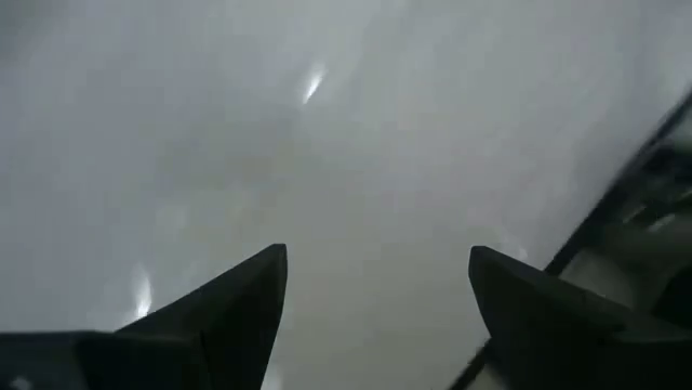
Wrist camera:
Q1. camera to the spot at (249, 215) longer than camera to the spot at (399, 366)?
A1. no

Q2. What's the camera's distance to the spot at (529, 200)? Answer in a sentence.
A2. The depth is 26.5 cm.

Q3. Looking at this photo, what's the depth of the spot at (594, 246)? Tell me briefly.
A3. Around 29.9 cm.

Q4. Does the spot at (140, 158) appear closer to the camera than the spot at (520, 147) in this picture?
A4. yes

Q5. The spot at (79, 164) is how far from the camera? Answer in a sentence.
A5. That's 17.2 cm.

Q6. Estimate the distance that separates the spot at (79, 164) and the spot at (520, 147). Tell me briefly.
A6. Approximately 26.9 cm.

